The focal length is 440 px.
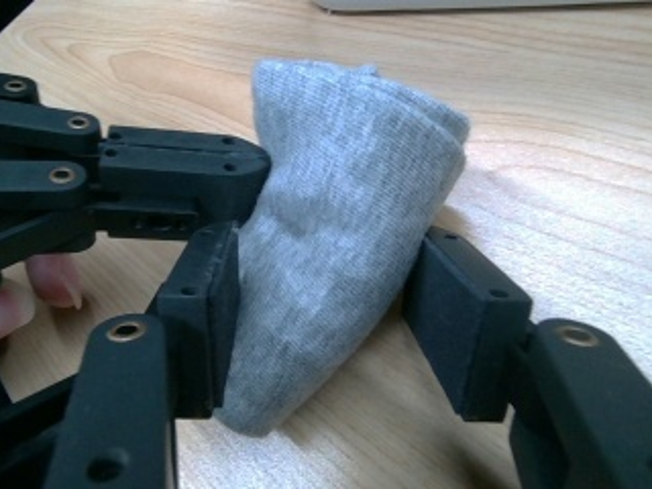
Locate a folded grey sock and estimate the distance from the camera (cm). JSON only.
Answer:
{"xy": [345, 235], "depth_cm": 8.1}

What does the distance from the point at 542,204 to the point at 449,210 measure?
0.072ft

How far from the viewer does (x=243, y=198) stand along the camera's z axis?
0.319 feet

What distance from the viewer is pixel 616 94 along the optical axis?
12.3 cm

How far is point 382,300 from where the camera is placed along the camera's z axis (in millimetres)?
84

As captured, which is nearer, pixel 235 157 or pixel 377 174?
pixel 377 174

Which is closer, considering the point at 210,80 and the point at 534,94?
the point at 534,94

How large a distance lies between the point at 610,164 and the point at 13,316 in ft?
0.489

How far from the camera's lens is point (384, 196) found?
0.080 m

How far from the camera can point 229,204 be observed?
100 millimetres

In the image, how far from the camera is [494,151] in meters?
0.126

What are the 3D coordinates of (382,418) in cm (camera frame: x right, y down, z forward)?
(1.2, 3.9, 10.0)

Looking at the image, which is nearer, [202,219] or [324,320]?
[324,320]

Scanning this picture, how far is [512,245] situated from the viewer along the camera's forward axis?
0.365 ft

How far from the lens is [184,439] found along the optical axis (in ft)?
0.368

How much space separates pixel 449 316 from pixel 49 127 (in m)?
0.097

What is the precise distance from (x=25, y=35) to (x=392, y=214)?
36.6 cm

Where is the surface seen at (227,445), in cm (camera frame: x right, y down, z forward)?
(-2.5, 5.0, 10.8)
